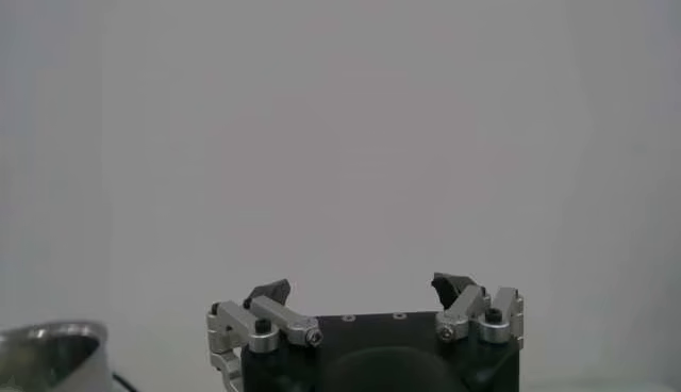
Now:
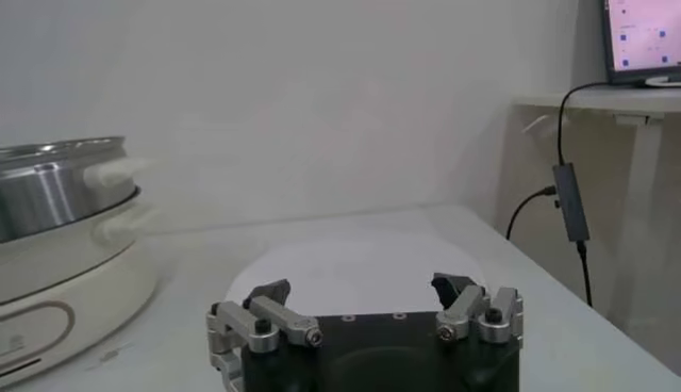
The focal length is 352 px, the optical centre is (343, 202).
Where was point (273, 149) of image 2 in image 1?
[344, 295]
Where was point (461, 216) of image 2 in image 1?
out of view
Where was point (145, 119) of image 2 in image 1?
[175, 263]
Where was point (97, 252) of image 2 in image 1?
out of view
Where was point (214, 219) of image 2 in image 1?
out of view
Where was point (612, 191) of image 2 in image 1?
out of view
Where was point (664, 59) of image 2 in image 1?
out of view
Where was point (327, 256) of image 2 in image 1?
out of view
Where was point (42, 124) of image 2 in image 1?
[57, 274]
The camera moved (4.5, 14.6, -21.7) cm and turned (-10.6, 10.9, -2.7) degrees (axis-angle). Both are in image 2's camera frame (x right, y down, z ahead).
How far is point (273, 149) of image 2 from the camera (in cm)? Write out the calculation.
Same point in image 1: (344, 295)
Lens distortion: small
Corrected for the turn = (344, 295) rotated by (10.6, -10.9, 2.7) degrees = (274, 227)
Shift in y = 227 - 149 = 78 px
Pixels from centre = 227 - 202 = 25 px
Depth = (focal length * move down - pixels from centre * move ahead) / shift = (352 * 14.6 - 25 * (-21.7)) / 78 = (5139.2 - (-542.5)) / 78 = 5681.7 / 78 = 72.8 cm
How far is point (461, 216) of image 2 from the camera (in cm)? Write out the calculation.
Same point in image 1: out of view, so can't triangulate
Estimated depth ~ 71.6 cm
